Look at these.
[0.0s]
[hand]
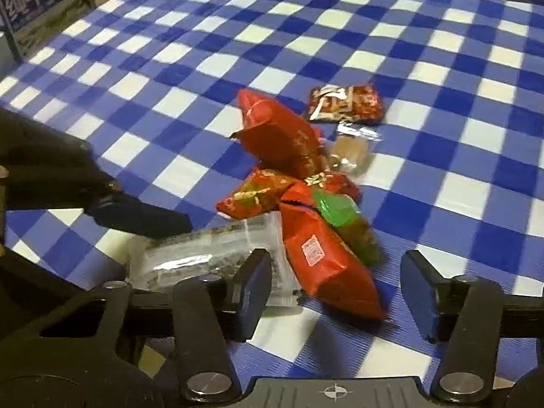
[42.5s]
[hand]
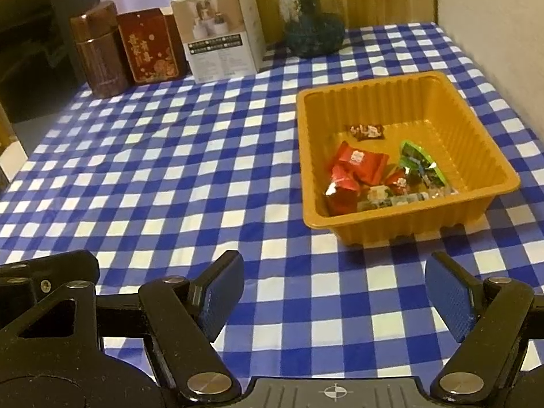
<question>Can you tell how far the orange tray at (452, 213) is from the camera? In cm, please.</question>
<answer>It's about 42.1 cm away.</answer>
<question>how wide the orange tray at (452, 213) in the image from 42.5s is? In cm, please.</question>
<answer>I'd put it at 21.7 cm.</answer>
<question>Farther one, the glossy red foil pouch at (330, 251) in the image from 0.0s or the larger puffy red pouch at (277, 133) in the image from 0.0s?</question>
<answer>It's the larger puffy red pouch.</answer>
